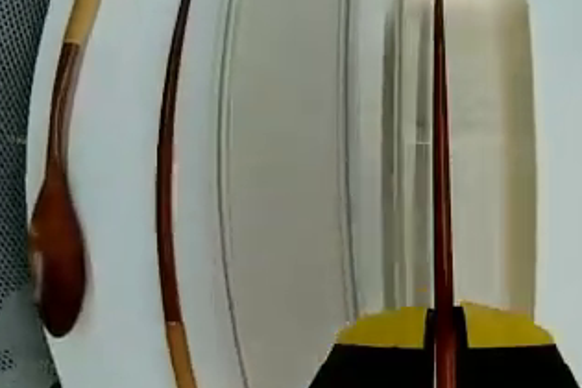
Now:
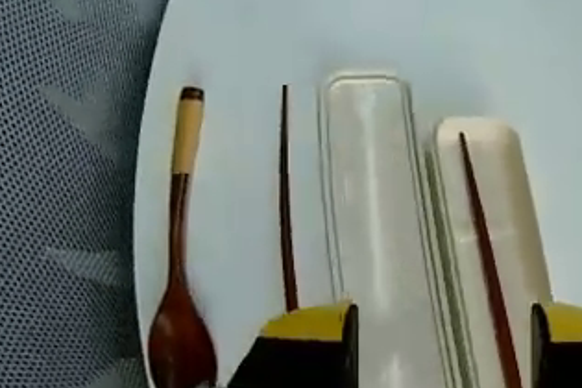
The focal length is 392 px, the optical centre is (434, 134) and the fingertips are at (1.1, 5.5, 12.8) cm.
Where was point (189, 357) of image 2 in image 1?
[59, 260]
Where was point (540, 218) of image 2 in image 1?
[536, 130]
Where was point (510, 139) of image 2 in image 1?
[516, 10]
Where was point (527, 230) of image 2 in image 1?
[518, 143]
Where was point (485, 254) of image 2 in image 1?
[438, 168]
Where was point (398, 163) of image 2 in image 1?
[322, 26]
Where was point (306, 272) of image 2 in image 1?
[187, 159]
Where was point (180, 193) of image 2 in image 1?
[67, 66]
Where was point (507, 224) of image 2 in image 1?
[494, 129]
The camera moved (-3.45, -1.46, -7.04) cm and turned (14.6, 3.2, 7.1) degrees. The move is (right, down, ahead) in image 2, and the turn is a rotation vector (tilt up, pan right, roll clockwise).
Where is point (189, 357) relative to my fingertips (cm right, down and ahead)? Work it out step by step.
Same point in image 1: (59, 260)
Lens distortion: too large to triangulate
Estimated depth: about 14.2 cm
Right of the camera: about -12.1 cm
Down from the camera: about 11.0 cm
Offset = (right, down, depth) - fingertips = (-12.1, 11.0, 14.2) - (1.1, 5.5, 12.8) = (-13.2, 5.5, 1.4) cm
Between the fingers? no
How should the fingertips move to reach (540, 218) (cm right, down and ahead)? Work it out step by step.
Same point in image 1: (536, 130)
Lens distortion: too large to triangulate
Estimated depth: about 23.7 cm
Right of the camera: about 6.7 cm
Down from the camera: about 5.3 cm
Offset = (right, down, depth) - fingertips = (6.7, 5.3, 23.7) - (1.1, 5.5, 12.8) = (5.6, -0.2, 10.9) cm
Between the fingers? no
